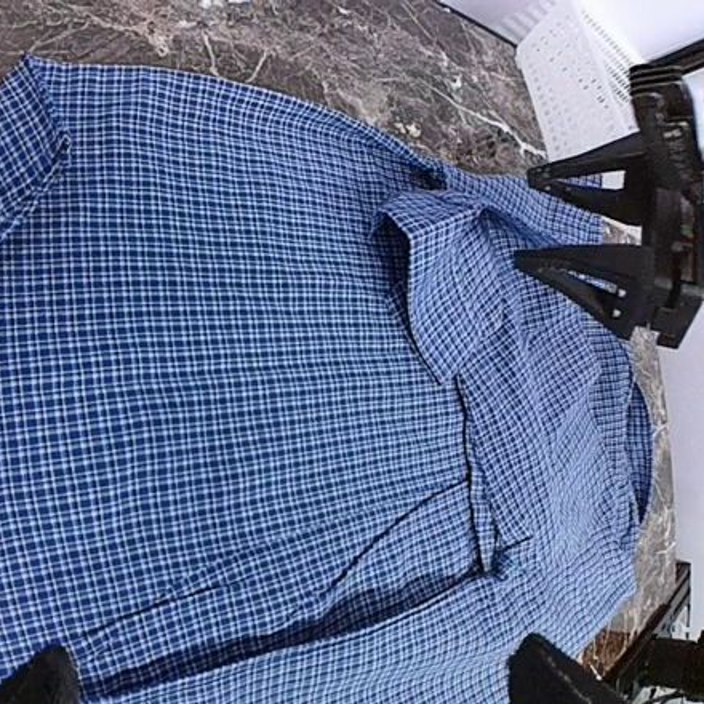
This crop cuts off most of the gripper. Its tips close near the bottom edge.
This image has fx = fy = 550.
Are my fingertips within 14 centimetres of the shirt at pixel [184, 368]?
no
